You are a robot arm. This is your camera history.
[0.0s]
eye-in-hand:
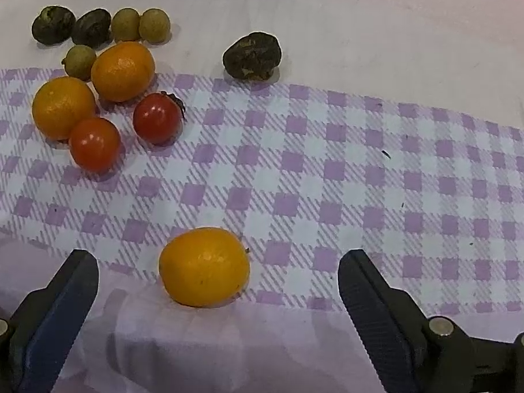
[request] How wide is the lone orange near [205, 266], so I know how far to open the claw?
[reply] 4.2 centimeters.
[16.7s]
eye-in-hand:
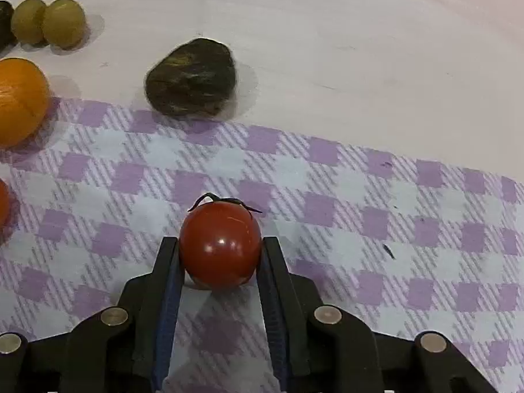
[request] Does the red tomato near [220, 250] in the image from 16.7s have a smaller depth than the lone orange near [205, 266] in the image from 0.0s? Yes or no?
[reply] Yes.
